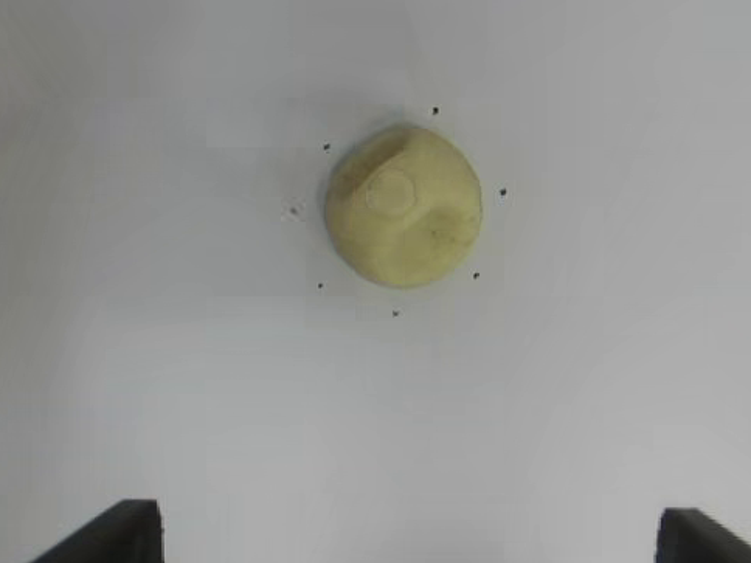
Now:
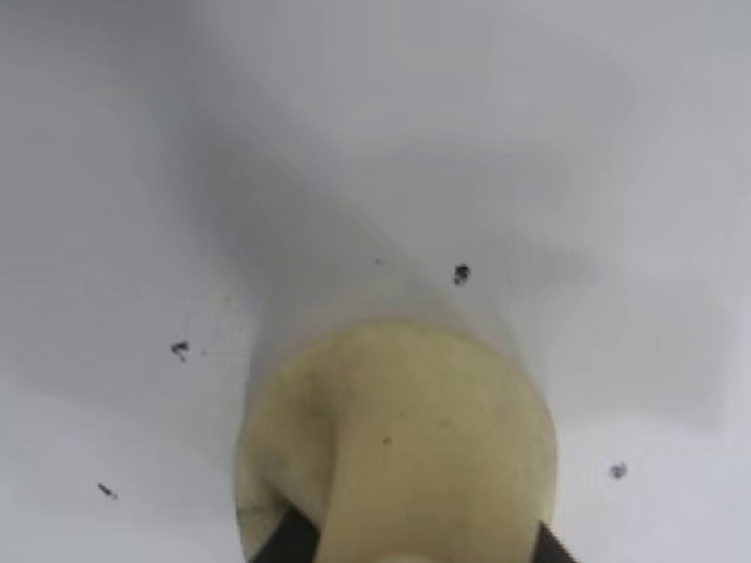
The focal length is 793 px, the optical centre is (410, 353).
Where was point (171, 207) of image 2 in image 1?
[322, 96]
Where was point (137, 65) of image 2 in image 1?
[312, 45]
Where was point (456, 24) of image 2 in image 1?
[428, 24]
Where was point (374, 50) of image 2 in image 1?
[398, 35]
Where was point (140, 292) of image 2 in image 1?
[309, 130]
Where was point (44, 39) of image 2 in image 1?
[279, 38]
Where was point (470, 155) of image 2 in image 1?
[435, 71]
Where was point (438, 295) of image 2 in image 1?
[425, 126]
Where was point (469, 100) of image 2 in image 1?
[434, 50]
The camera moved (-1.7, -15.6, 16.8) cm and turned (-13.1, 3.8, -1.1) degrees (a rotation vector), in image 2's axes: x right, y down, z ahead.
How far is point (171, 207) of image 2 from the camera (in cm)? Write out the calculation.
Same point in image 1: (322, 96)
Lens distortion: small
Without the rotation = (322, 96) rotated by (13.1, -3.8, 1.1) degrees = (263, -131)
Disparity in y = -131 - 207 = -338 px
Pixels from centre = -131 - 353 = -484 px
Depth = (focal length × move down - pixels from centre × move ahead) / disparity = (793 × (-15.6) - (-484) × 16.8) / (-338) = (-12370.8 - (-8131.2)) / (-338) = -4239.6 / (-338) = 12.5 cm
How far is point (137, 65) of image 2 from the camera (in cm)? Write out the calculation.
Same point in image 1: (312, 45)
Lens distortion: small
Without the rotation = (312, 45) rotated by (13.1, -3.8, 1.1) degrees = (250, -196)
Disparity in y = -196 - 65 = -261 px
Pixels from centre = -196 - 353 = -549 px
Depth = (focal length × move down - pixels from centre × move ahead) / disparity = (793 × (-15.6) - (-549) × 16.8) / (-261) = (-12370.8 - (-9223.2)) / (-261) = -3147.6 / (-261) = 12.1 cm
